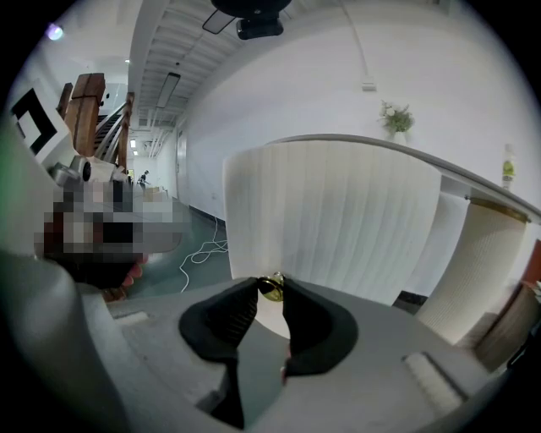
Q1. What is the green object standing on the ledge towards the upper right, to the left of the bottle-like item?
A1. A potted plant

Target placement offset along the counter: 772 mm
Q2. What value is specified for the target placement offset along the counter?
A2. The target placement offset along the counter is 772 mm.

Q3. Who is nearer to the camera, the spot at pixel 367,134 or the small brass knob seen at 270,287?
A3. The small brass knob seen at 270,287

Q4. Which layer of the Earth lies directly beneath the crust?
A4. The mantle

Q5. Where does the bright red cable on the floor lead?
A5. The cable on the floor is white, not red.

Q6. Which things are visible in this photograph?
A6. Black gripper fingers, curved white counter, plant, cable, staircase, wooden posts

